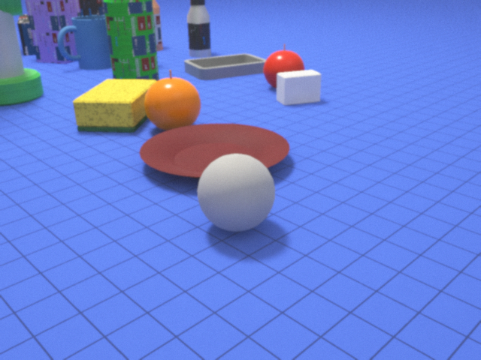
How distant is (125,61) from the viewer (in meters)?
0.724

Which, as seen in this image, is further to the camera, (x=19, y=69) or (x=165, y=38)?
(x=165, y=38)

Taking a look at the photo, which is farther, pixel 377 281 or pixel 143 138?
pixel 143 138

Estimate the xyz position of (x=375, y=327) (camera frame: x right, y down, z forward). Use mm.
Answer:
(74, 81, 264)

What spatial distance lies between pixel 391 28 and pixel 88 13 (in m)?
0.812

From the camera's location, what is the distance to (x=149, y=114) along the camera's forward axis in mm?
546

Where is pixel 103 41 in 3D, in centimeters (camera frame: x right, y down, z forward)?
(-24.9, -25.1, 87.5)

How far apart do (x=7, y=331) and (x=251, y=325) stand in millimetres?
134

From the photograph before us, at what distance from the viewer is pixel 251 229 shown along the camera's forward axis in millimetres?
360

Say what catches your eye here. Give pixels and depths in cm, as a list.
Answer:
- bottle (198,30): 96.1 cm
- tray (224,70): 80.7 cm

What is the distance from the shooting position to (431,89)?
723mm

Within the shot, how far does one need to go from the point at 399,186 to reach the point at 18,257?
31.0 centimetres

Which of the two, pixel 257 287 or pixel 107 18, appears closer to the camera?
pixel 257 287

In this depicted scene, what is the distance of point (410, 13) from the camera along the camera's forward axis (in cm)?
166.8

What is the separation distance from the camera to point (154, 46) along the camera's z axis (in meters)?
0.741

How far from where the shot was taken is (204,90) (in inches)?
29.16

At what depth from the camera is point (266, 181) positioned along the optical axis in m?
0.336

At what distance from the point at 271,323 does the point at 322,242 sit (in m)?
0.092
